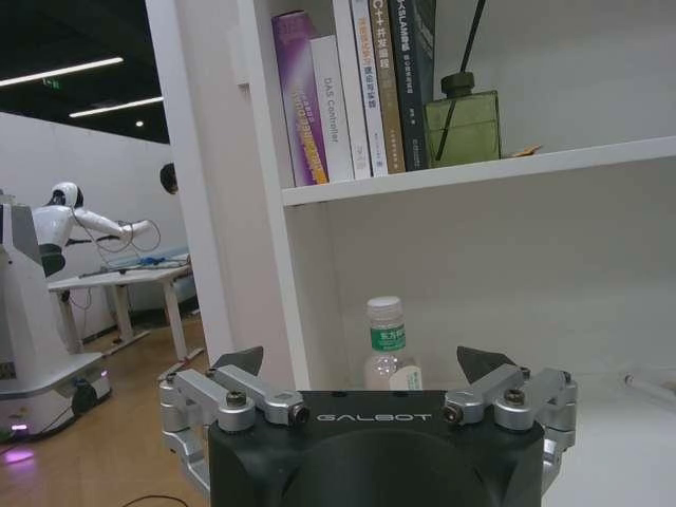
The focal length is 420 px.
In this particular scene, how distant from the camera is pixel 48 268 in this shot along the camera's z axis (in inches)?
96.16

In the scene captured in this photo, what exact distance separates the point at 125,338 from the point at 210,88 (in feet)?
12.123

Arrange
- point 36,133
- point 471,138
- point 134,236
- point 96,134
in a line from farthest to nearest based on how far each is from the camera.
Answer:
point 96,134 > point 36,133 > point 134,236 > point 471,138

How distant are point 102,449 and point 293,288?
2.182m

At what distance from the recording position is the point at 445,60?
24.61 inches

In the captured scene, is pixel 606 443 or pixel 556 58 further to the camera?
pixel 556 58

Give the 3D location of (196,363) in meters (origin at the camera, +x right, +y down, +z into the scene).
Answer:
(-1.052, 0.772, 3.061)

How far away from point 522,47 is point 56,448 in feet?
8.765

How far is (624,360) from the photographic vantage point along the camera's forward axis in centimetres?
65.0

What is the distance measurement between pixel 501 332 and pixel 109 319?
173.13 inches

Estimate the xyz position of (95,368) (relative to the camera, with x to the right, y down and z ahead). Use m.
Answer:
(-1.525, 0.680, 2.583)

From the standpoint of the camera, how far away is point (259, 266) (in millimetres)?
741

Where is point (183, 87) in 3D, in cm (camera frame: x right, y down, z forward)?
(-26.5, -29.3, 70.2)

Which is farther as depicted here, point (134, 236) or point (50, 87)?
point (50, 87)

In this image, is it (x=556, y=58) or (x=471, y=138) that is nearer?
(x=471, y=138)

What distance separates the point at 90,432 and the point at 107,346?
1.604 metres

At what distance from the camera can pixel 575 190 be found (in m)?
0.625

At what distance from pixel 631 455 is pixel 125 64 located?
6.692 meters

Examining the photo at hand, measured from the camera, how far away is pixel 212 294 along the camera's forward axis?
2.470 feet

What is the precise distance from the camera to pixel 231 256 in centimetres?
74.8

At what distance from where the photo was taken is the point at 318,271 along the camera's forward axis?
584mm

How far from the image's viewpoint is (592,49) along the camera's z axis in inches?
23.28

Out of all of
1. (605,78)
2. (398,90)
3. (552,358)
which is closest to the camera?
(398,90)
